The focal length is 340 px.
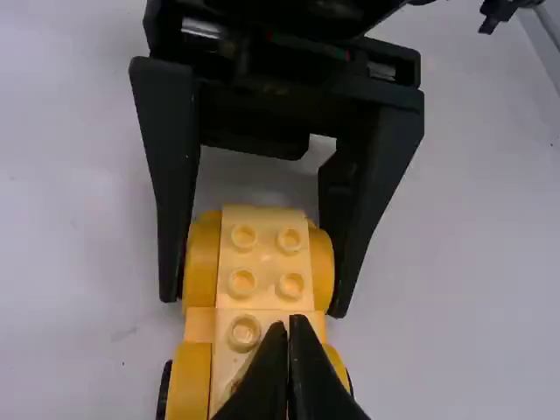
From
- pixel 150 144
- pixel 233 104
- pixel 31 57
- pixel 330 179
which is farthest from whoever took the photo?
pixel 31 57

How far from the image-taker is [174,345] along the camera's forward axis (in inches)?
5.19

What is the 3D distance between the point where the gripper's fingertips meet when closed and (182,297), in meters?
0.042

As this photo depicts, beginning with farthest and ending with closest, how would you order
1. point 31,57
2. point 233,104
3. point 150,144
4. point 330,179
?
point 31,57 > point 330,179 > point 233,104 > point 150,144

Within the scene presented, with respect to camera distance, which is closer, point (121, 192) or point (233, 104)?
point (233, 104)

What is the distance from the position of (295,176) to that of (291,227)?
0.073 meters

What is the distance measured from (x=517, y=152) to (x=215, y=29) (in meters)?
0.237

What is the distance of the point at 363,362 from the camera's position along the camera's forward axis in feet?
0.474

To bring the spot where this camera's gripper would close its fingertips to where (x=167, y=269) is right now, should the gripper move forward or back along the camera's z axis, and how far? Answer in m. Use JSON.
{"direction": "forward", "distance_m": 0.020}

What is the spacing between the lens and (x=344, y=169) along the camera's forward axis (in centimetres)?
14.6

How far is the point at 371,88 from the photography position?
0.383 ft

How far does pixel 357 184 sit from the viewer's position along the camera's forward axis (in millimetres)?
123

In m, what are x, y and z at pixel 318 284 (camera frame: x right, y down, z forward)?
(0.011, 0.025, 0.119)

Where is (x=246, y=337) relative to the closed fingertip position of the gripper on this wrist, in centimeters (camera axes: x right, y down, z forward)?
(-1.3, 0.2, 0.5)

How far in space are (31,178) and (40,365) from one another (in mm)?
83

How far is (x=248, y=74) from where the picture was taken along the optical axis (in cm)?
10.9

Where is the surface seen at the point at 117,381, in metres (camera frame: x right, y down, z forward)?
(-0.061, 0.060, 0.121)

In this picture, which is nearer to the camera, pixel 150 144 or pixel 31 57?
pixel 150 144

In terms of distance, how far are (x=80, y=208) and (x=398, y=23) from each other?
30.5cm

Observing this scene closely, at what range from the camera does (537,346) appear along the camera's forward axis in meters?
0.167

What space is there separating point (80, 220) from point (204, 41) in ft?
0.310

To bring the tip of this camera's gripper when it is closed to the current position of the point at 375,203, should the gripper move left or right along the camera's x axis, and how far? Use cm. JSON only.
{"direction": "right", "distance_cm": 3.1}

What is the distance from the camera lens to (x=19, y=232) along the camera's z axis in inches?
5.52

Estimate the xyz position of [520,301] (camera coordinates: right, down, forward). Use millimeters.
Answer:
(123, 47, 179)

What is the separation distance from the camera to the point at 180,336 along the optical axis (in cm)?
13.4

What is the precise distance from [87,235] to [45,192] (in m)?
0.030
